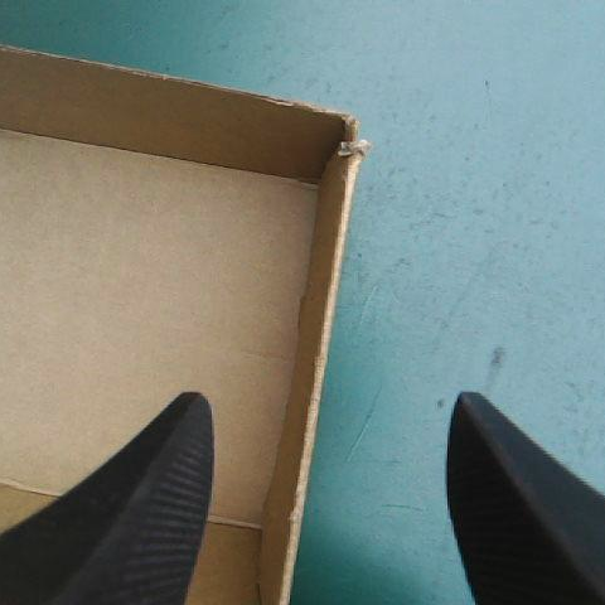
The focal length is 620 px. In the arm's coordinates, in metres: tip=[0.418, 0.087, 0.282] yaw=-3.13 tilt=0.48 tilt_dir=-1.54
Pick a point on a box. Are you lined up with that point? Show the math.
Box: pixel (132, 230)
Going straight down, the gripper lands at: (323, 381)
Offset right in the picture: about -0.098 m
Offset up in the picture: about 0.075 m
Picture right, in the arm's axes = (cos(yaw), sin(yaw)) = (cos(-3.13), sin(-3.13)) = (-1.000, -0.012)
Picture up, in the arm's axes = (-sin(yaw), cos(yaw)) = (0.012, -1.000)
Move = offset right * picture right + offset up * picture up = -0.098 * (-1.000, -0.012) + 0.075 * (0.012, -1.000) = (0.099, -0.074) m
New position = tip + move = (0.418, 0.087) + (0.099, -0.074) = (0.517, 0.013) m
Distance to move = sqrt(0.099^2 + (-0.074)^2) = 0.124 m
Lined up (within 0.02 m)? 0.124 >= 0.02, so no
